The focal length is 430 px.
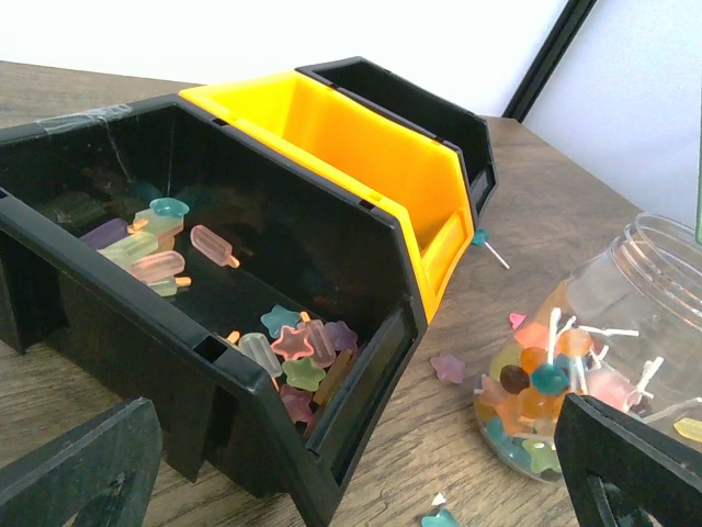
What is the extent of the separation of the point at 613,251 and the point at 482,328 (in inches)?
5.30

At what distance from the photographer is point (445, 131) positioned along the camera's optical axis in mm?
408

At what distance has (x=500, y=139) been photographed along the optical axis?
2.099ft

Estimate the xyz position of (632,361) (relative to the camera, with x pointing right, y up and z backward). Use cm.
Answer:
(11.0, -3.7, -16.8)

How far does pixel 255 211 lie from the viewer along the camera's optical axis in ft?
0.767

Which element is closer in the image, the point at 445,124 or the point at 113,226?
the point at 113,226

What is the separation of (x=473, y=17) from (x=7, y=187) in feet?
2.052

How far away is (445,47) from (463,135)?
28.9 cm

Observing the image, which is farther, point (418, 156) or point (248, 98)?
point (418, 156)

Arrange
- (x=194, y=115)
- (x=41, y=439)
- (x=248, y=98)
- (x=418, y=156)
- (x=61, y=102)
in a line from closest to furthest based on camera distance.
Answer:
(x=41, y=439)
(x=194, y=115)
(x=248, y=98)
(x=418, y=156)
(x=61, y=102)

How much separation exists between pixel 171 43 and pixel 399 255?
0.374m

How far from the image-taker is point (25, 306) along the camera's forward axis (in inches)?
6.44

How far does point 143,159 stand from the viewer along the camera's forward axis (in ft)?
0.727

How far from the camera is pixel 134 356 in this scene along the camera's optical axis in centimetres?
14.9

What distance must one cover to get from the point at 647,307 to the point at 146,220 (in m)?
0.238

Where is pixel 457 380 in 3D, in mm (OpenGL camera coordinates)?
(60, -66, -252)

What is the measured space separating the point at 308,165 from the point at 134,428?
157 millimetres

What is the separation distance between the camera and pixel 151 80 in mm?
409

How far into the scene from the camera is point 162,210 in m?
0.237

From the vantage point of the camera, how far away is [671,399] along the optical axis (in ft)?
0.559

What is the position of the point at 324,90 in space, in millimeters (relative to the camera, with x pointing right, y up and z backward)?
(-23, 129, -314)

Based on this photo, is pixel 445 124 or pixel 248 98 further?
pixel 445 124

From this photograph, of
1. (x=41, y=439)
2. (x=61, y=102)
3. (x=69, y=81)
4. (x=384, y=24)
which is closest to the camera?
(x=41, y=439)
